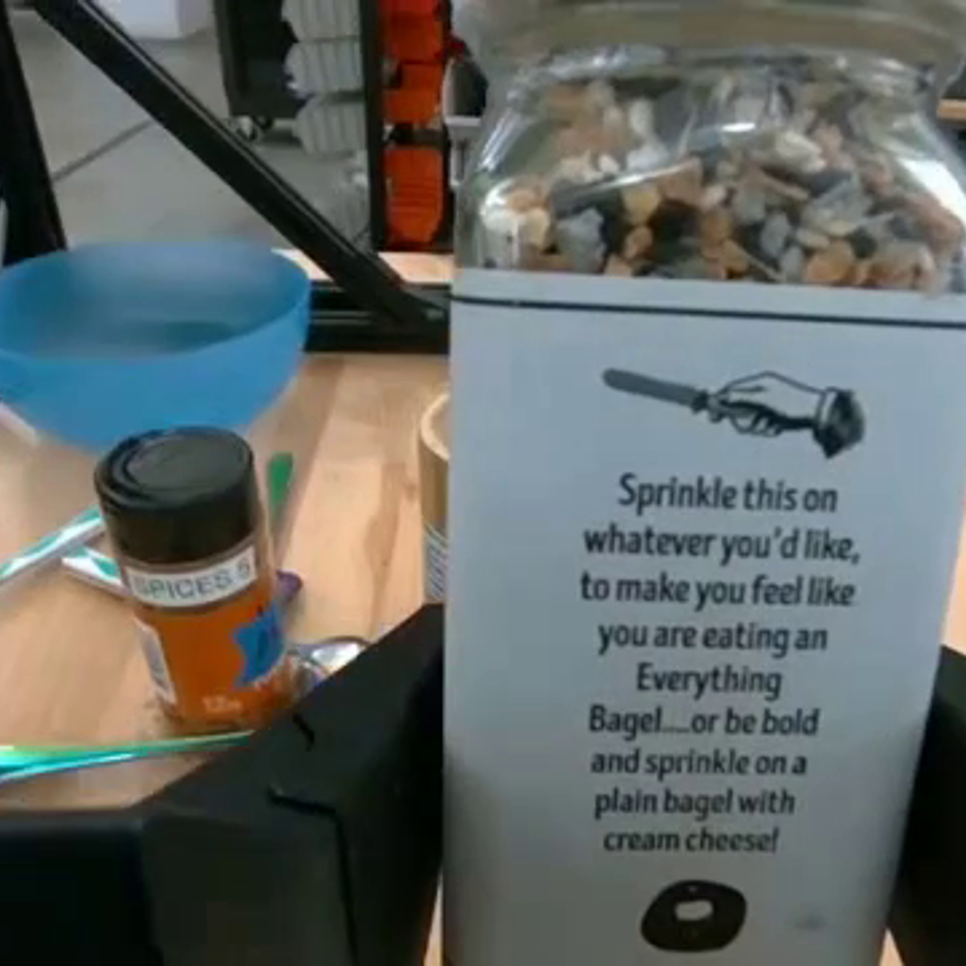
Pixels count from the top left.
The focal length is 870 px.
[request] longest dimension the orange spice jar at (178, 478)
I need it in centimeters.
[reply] About 9.8 cm.
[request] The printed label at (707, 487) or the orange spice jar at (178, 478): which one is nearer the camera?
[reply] The printed label.
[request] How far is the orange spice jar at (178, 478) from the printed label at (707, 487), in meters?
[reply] About 0.213 m.
